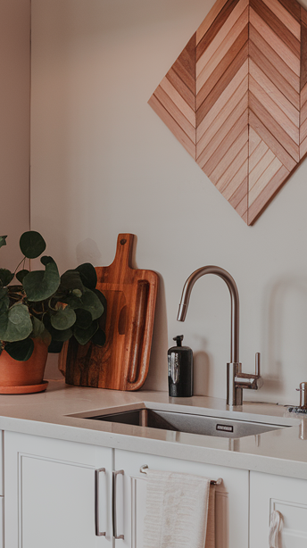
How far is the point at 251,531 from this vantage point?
69.8 inches

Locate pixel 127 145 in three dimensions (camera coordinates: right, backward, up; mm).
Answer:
(-89, -2814, 430)

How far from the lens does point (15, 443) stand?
7.24 feet

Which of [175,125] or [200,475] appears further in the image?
[175,125]

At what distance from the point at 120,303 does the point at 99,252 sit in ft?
0.76

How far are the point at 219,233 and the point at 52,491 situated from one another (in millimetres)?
940

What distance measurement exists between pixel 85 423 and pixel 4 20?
1.61 metres

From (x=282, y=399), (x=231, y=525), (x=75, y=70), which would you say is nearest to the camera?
(x=231, y=525)

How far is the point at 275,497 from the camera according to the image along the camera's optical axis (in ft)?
5.68

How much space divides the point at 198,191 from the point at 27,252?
0.59 metres

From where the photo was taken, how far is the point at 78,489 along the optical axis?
2071 mm

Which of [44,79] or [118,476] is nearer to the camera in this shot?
[118,476]

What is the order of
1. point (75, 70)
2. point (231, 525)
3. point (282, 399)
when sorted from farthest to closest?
1. point (75, 70)
2. point (282, 399)
3. point (231, 525)

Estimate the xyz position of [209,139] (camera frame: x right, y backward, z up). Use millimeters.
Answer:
(173, -2585, 415)

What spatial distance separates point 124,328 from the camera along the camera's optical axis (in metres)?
2.74

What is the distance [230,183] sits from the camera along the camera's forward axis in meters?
2.54

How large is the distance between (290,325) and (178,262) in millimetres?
448

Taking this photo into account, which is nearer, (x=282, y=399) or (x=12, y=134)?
(x=282, y=399)

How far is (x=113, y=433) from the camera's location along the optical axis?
78.4 inches

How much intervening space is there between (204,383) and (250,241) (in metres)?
0.47

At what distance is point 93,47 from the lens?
9.59ft

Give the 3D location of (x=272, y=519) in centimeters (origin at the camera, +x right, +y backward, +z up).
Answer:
(25, -173, -52)

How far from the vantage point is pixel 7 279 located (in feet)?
8.74
